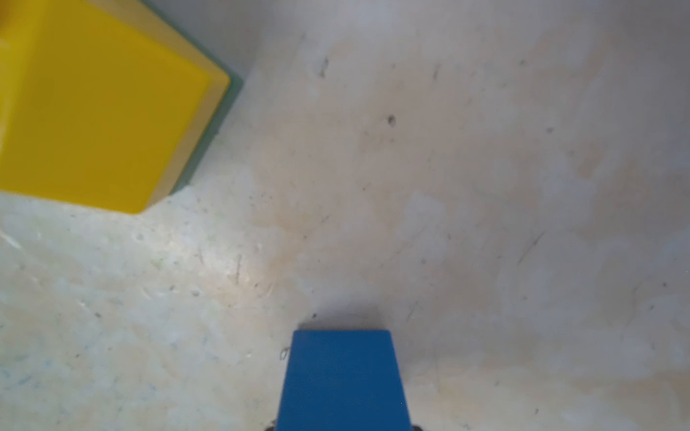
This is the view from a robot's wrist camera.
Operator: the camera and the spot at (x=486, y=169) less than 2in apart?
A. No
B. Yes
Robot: A
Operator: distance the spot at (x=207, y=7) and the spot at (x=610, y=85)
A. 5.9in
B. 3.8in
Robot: B
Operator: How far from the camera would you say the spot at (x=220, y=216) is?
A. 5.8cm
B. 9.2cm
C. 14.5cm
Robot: B
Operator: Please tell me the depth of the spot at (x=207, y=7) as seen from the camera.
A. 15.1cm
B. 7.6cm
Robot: B
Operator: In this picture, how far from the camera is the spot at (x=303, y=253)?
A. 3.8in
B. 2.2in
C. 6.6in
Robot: A
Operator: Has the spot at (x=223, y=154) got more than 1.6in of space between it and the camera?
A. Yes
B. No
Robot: A
